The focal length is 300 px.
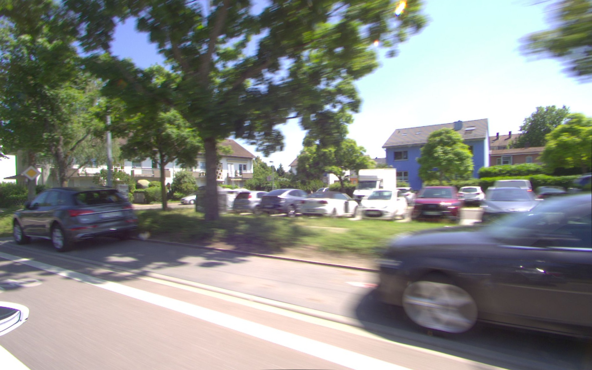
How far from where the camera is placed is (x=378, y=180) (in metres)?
25.8

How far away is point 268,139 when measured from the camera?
15.2 meters

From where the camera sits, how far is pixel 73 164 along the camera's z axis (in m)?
34.2

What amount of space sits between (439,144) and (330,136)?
20530 millimetres

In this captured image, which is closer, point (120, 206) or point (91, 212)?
point (91, 212)

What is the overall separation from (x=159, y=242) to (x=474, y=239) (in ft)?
26.5

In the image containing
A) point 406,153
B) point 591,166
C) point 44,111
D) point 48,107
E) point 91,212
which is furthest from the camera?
point 406,153

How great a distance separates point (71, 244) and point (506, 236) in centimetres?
938

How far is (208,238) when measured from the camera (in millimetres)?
7996

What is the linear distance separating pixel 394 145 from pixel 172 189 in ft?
101

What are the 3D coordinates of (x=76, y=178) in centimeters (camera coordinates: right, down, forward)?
(-2497, -127, 3432)

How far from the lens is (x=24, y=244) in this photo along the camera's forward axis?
30.8 feet

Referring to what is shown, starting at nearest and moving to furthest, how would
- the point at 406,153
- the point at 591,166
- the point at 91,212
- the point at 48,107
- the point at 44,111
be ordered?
the point at 91,212
the point at 44,111
the point at 48,107
the point at 591,166
the point at 406,153

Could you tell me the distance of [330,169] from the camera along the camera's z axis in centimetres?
3059

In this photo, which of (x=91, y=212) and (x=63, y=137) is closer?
(x=91, y=212)

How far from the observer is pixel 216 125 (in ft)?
27.7

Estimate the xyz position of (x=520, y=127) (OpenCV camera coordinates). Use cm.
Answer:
(5322, -1441, 7198)

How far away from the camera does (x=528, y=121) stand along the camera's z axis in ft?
221

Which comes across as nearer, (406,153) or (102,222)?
(102,222)

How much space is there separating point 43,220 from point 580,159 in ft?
110

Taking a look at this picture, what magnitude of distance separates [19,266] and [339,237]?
680cm

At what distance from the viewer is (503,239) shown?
3048 mm

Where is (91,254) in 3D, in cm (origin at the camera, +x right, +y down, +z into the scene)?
(-505, 150, 746)
